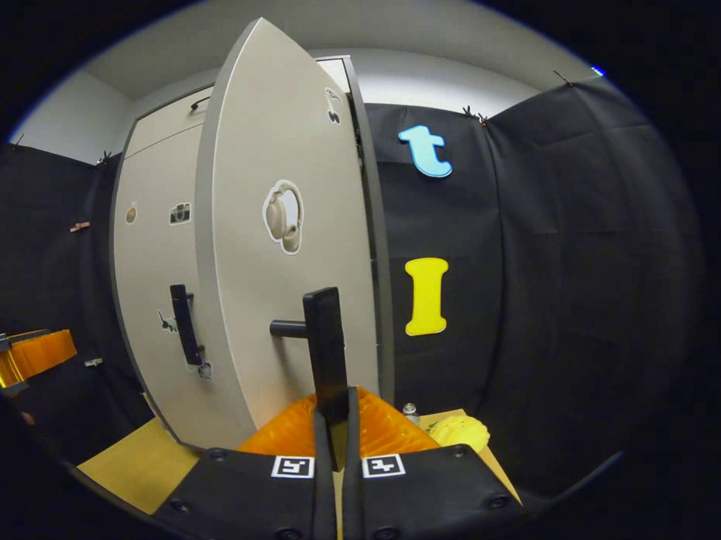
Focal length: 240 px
1. Camera distance of the surface at (511,309)?
60.7 centimeters
2. Range to the surface at (492,253)?
63.7 centimeters
3. How far is the surface at (511,309) located from the surface at (492,253)?
20.9 centimeters
4. distance from camera to the surface at (389,206)?
62.6 centimeters
5. Give me the depth of the surface at (492,412).
57.8 centimeters
